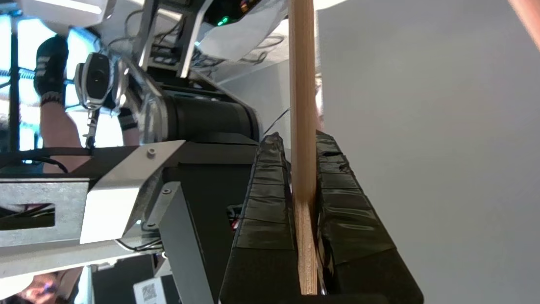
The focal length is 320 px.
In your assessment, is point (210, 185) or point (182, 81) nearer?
point (210, 185)

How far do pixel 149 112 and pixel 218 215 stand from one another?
0.665 ft

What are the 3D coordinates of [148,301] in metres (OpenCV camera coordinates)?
(-0.385, 0.467, 0.974)

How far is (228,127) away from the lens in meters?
0.477

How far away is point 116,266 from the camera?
96.0cm

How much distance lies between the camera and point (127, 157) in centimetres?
35.5

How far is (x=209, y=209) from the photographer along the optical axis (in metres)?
0.368

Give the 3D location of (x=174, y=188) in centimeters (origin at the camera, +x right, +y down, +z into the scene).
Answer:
(-11.6, 4.3, 37.7)

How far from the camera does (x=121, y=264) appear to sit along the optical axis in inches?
38.08

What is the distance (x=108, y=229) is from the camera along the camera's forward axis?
0.388 metres

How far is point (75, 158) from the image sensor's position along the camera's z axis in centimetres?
32.9

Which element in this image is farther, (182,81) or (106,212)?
(182,81)

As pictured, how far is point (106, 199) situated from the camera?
0.341 m

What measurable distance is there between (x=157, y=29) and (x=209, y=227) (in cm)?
48.8

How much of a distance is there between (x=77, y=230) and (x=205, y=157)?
175 millimetres

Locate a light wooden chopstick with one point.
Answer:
(304, 102)

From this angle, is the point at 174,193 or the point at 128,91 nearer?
the point at 174,193

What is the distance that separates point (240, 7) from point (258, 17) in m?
0.044
